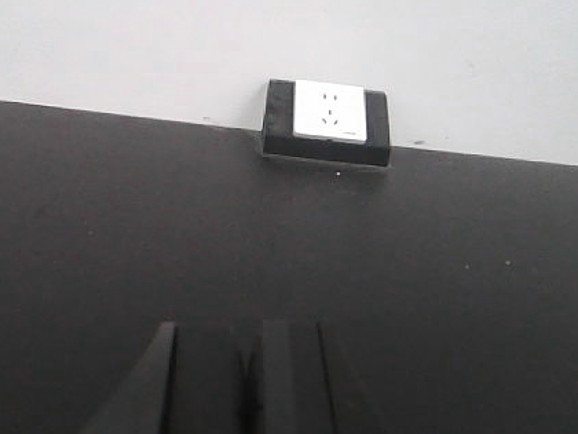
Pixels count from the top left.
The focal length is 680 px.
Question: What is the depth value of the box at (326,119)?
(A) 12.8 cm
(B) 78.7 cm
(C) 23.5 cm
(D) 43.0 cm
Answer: B

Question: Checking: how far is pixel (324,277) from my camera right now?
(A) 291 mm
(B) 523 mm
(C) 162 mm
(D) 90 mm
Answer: B

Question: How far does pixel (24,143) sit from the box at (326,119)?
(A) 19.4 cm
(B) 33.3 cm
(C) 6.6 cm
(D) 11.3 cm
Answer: B

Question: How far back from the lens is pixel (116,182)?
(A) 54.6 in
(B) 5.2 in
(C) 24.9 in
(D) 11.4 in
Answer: C

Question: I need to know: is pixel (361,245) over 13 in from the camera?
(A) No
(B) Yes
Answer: B

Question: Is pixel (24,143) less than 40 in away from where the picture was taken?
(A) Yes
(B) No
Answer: A

